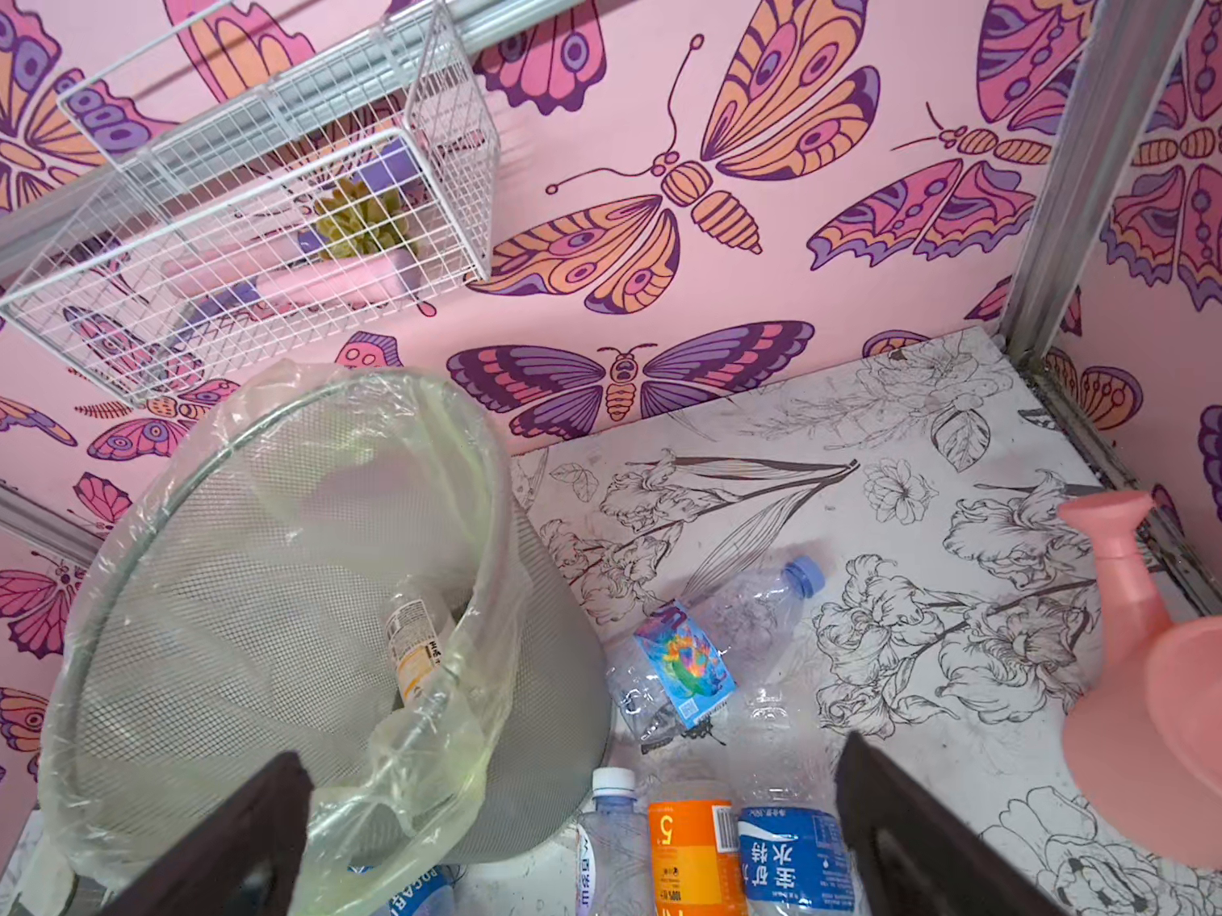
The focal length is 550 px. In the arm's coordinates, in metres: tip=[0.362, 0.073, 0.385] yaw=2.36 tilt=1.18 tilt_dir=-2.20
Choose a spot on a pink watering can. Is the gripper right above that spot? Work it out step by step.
Pink watering can: pixel (1195, 714)
Going straight down, the gripper lands at: (766, 909)
Gap right in the picture ≈ 0.218 m
Gap up in the picture ≈ 0.064 m
Picture right, in the arm's axes = (cos(yaw), sin(yaw)) = (cos(2.36), sin(2.36)) = (-0.710, 0.704)
Picture up, in the arm's axes = (-sin(yaw), cos(yaw)) = (-0.704, -0.710)
Move = gap right × picture right + gap up × picture up = 0.218 × (-0.710, 0.704) + 0.064 × (-0.704, -0.710) = (-0.200, 0.108) m
Target = tip + move = (0.362, 0.073) + (-0.200, 0.108) = (0.162, 0.181) m
Length of the move = √((-0.200)² + 0.108²) = 0.227 m
Lined up (within 0.02 m)? 0.227 ≥ 0.02, so no
